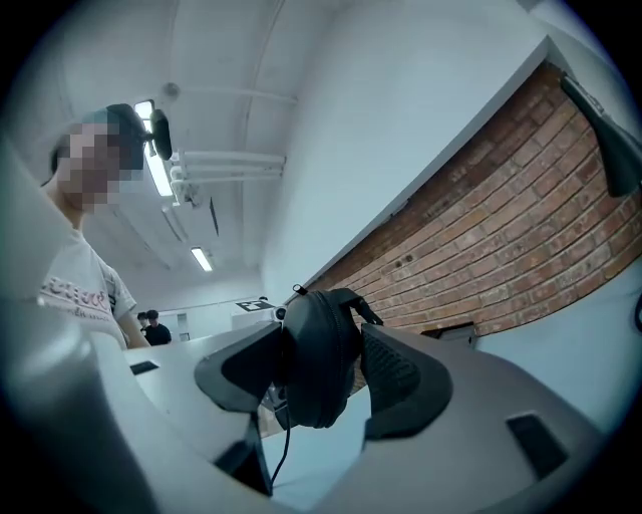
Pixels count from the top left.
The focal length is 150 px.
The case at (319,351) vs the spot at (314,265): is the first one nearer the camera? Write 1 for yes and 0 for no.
1
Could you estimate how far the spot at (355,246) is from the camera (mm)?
About 1019mm
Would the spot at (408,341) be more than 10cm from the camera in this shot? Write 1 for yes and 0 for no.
0
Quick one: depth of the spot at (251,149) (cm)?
About 183.4cm
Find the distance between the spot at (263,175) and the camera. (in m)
About 2.072m
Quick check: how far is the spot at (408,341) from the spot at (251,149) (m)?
About 2.574m
